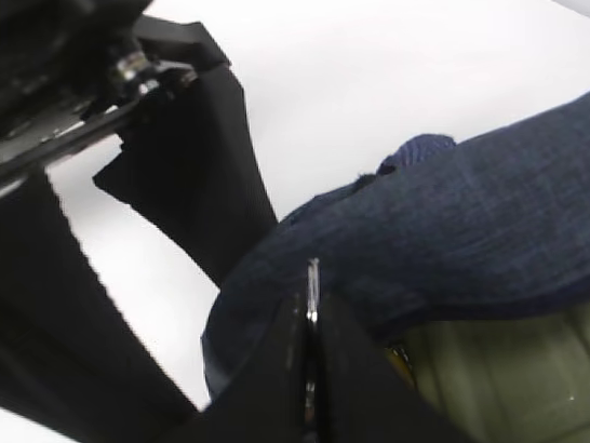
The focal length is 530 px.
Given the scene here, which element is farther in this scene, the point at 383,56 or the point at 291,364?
the point at 383,56

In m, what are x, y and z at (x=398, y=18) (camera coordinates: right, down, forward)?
(0.108, -0.212, 0.550)

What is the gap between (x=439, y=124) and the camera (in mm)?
446

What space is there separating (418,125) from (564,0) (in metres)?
0.25

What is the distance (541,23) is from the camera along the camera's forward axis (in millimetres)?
526

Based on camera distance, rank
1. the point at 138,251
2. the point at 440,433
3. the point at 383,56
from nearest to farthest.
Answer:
the point at 440,433, the point at 138,251, the point at 383,56

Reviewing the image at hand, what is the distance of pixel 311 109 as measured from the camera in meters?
0.47

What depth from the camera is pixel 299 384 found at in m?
0.09

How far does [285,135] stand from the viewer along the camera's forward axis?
452 mm

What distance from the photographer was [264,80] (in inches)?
19.74

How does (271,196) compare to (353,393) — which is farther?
(271,196)

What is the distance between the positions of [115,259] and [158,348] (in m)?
0.08

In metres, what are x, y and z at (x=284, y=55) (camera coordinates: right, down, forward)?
(-0.010, -0.164, 0.525)

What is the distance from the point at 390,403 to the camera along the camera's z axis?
0.08 metres

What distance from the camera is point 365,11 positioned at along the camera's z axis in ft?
1.85

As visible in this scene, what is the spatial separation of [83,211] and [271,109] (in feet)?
0.59

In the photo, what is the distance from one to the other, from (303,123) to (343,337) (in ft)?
1.25
